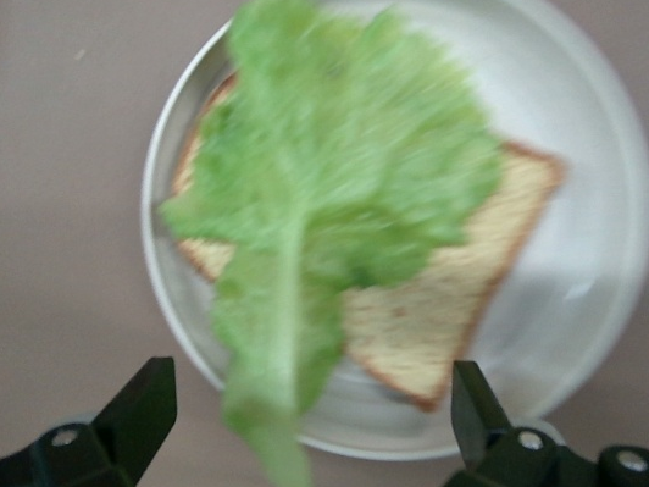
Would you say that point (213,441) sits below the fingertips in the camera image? Yes.
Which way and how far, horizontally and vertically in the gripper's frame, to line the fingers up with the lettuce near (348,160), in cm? It's 1.1 centimetres to the right and 7.3 centimetres up.
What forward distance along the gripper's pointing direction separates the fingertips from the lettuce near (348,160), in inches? 0.6 inches ahead.
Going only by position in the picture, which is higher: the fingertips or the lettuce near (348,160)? In the picture, the lettuce near (348,160) appears higher than the fingertips.
